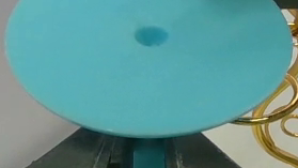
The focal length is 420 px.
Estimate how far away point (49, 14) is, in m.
0.112
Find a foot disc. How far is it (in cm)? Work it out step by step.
Pixel: (146, 39)
Edge pixels: (5, 45), (292, 45)
Size in pixels = 292 − 5 = 287 px
Actual size ≈ 7.2 cm
Depth = focal length × actual size ÷ size in pixels = 420 × 7.2 ÷ 287 = 10.5 cm
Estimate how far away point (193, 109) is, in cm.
8.9
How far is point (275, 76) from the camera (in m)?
0.097
